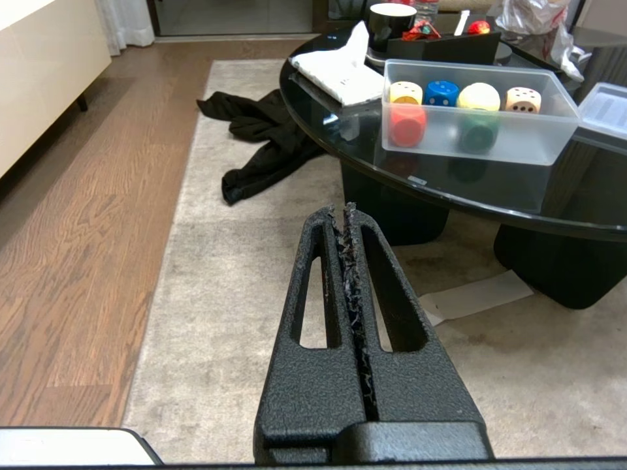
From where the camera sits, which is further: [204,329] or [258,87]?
[258,87]

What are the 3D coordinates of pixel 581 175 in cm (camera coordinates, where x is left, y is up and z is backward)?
(-36.6, 8.1, -59.2)

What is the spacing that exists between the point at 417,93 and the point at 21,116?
43.63 inches

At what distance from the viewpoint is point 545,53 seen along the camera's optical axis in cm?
95.2

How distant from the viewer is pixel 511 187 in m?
0.564

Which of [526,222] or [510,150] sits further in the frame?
[510,150]

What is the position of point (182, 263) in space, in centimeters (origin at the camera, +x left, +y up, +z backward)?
(31.1, -6.7, -102.0)

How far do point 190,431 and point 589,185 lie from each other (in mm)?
715

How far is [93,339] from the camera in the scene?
0.857 meters

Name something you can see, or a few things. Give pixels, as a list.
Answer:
- clear box (506,143)

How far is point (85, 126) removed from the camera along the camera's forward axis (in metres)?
1.527

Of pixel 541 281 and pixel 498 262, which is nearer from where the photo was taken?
pixel 541 281

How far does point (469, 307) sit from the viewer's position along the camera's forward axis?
932mm

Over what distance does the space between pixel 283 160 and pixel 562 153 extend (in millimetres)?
798

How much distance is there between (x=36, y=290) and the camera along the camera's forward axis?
3.117 ft

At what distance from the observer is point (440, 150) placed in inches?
23.96

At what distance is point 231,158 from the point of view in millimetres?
1374

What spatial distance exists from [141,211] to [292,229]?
1.393ft
